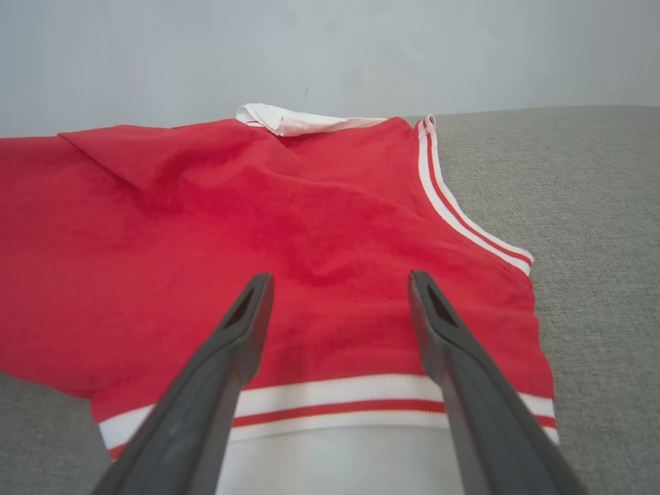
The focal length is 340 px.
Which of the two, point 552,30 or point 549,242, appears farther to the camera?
point 552,30

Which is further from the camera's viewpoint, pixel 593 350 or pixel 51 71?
pixel 51 71

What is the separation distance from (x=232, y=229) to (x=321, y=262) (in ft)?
0.20

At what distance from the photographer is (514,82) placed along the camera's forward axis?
454mm

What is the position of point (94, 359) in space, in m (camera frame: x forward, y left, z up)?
(0.142, 0.099, -0.047)

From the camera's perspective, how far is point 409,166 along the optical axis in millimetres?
244

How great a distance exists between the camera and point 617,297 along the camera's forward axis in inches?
5.53

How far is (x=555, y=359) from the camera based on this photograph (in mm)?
125

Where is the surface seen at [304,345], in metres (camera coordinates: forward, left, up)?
(0.137, 0.011, -0.040)

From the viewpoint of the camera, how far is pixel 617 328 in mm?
130

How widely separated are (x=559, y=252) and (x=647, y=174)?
11.9 centimetres

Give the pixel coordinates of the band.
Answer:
[331, 402]

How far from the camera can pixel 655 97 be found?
17.00 inches

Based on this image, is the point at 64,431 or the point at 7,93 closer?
the point at 64,431

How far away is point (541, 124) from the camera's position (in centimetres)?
29.5

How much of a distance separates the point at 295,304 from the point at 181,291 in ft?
0.20

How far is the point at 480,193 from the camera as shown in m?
0.21

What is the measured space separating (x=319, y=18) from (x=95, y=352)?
467mm
